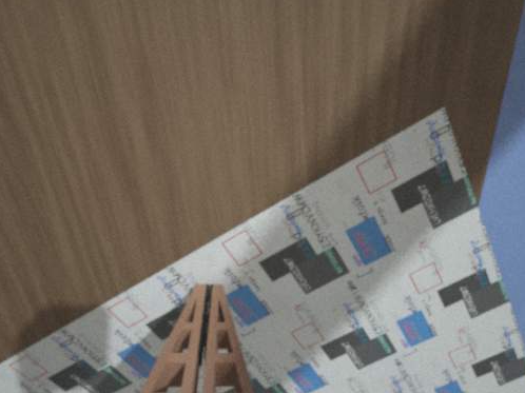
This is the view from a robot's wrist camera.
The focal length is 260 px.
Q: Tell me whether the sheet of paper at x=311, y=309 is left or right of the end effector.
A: right
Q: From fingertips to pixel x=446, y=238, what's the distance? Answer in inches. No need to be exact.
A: 4in
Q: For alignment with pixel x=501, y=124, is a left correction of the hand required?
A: nope
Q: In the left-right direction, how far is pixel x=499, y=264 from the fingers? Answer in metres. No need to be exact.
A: right: 0.14m
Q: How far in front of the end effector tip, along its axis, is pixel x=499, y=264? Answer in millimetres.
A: 8mm
